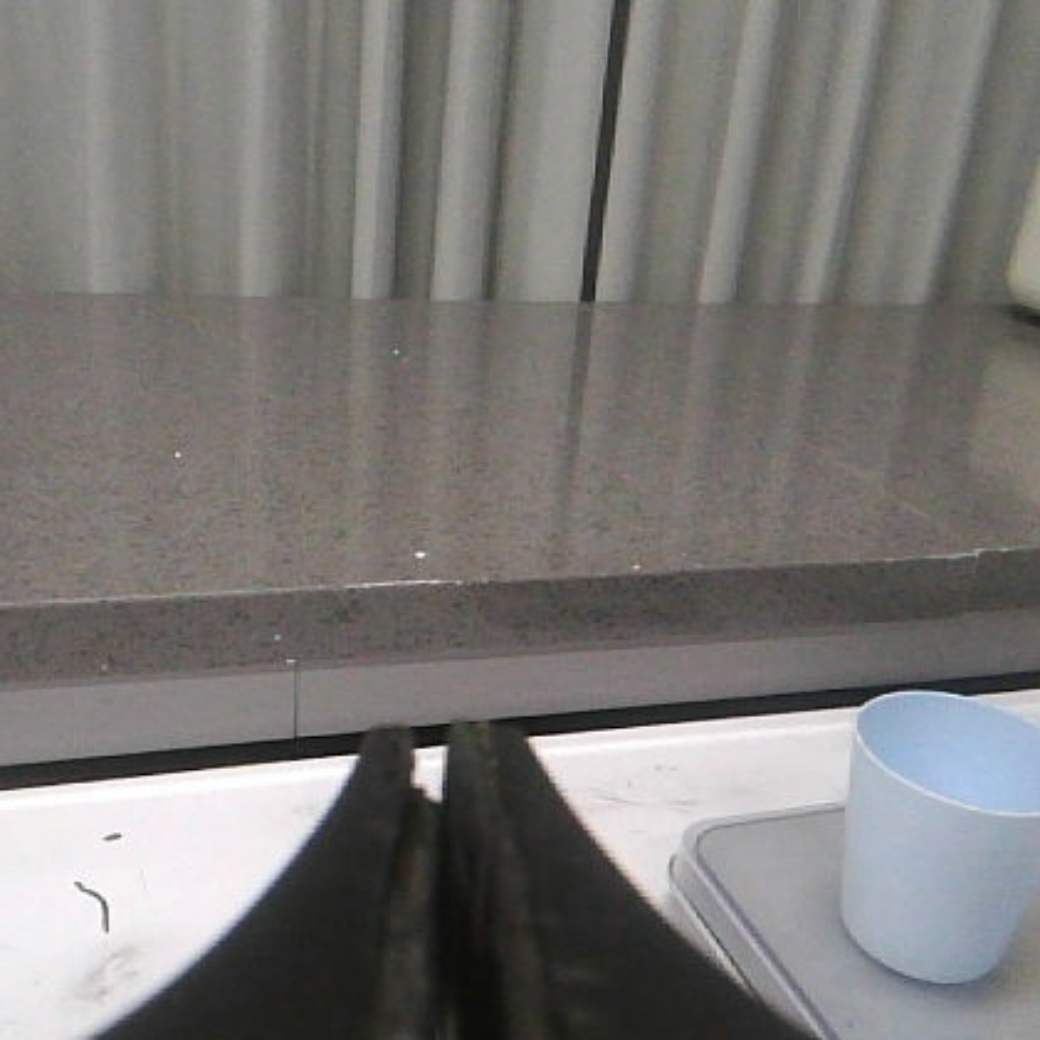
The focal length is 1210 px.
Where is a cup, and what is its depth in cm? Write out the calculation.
Pixel: (957, 776)
Edge pixels: (897, 971), (987, 702)
Span in the image = sqrt((987 - 897)^2 + (971 - 702)^2) = 284 px
True span ≈ 10.3 cm
Depth = focal length * true span / span in the image = 1210 * 10.3 / 284 = 43.9 cm
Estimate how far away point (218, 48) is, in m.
1.075
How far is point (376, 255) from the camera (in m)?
1.171
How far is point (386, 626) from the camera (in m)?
0.586
